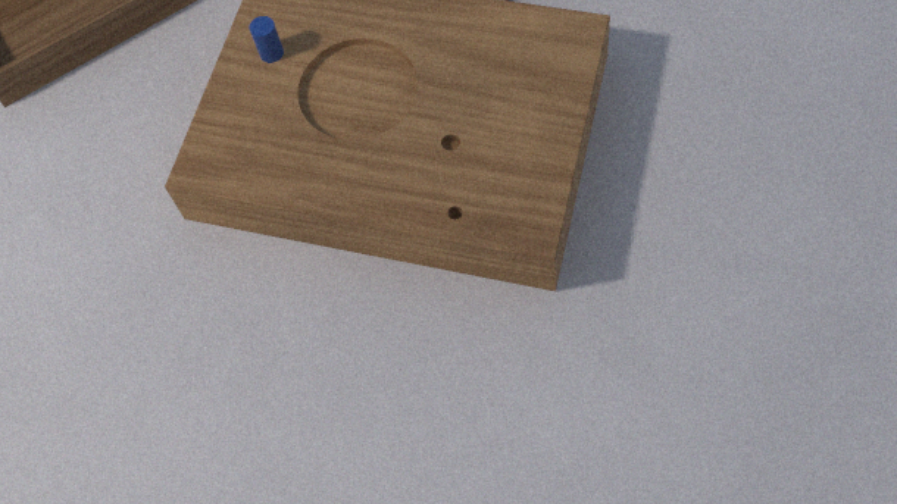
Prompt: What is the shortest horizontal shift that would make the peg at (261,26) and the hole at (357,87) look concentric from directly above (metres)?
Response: 0.045

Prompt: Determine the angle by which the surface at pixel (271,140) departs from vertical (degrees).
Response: 90

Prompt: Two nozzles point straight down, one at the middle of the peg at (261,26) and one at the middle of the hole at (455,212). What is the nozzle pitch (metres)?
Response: 0.119

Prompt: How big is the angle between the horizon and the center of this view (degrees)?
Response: 64

